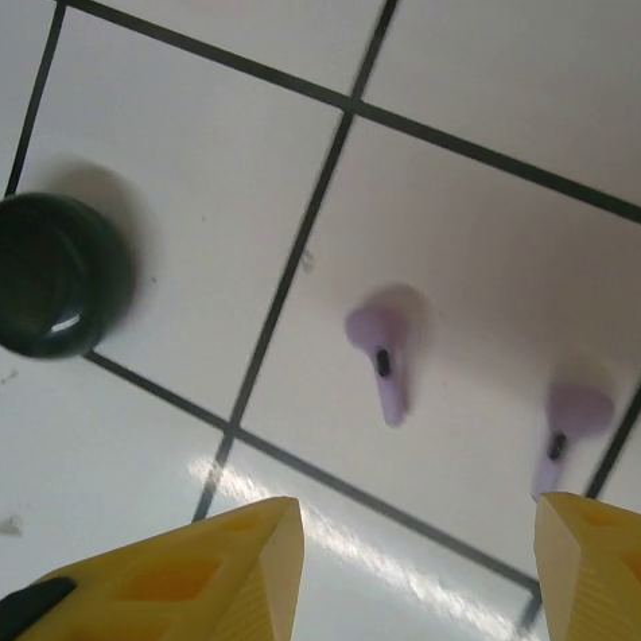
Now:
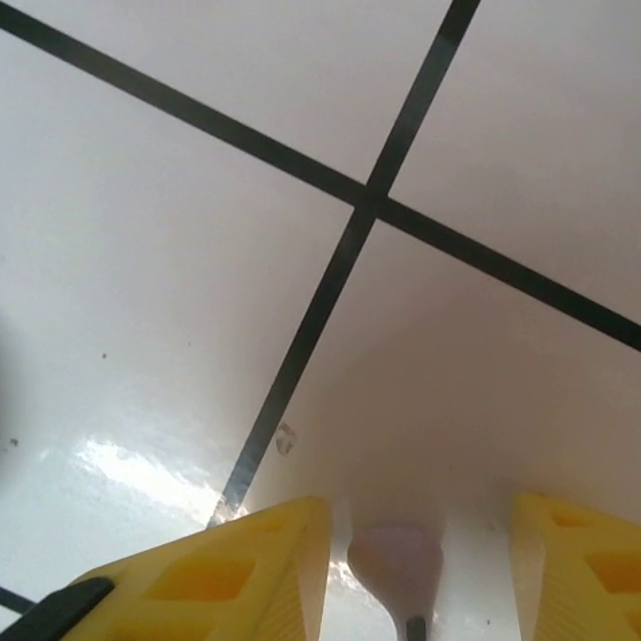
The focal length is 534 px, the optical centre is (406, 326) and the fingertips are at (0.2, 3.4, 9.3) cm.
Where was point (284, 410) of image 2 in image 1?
[305, 244]
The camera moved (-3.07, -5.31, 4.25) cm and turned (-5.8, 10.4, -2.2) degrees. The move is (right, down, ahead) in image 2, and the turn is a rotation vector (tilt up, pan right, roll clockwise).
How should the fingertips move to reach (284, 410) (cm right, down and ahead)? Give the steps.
In image 1: (305, 244)
Lens distortion: small
Without the rotation = (305, 244) rotated by (5.8, -10.4, 2.2) degrees = (201, 175)
Shift in y = 175 − 410 = -235 px
Pixels from centre = 175 − 326 = -151 px
Depth = (focal length × move down − pixels from centre × move ahead) ÷ shift = (534 × (-5.31) − (-151) × 4.25) ÷ (-235) = (-2835.54 − (-641.75)) ÷ (-235) = -2193.79 ÷ (-235) = 9.3 cm
Right of the camera = (x − centre x) × depth ÷ focal length = (284 − 406) × 9.3 ÷ 534 = -2.1 cm
Down from the camera = (y − centre y) × depth ÷ focal length = (410 − 326) × 9.3 ÷ 534 = 1.5 cm
Offset = (right, down, depth) − fingertips = (-2.1, 1.5, 9.3) − (0.2, 3.4, 9.3) = (-2.3, -1.9, 0.0) cm
Between the fingers? maybe
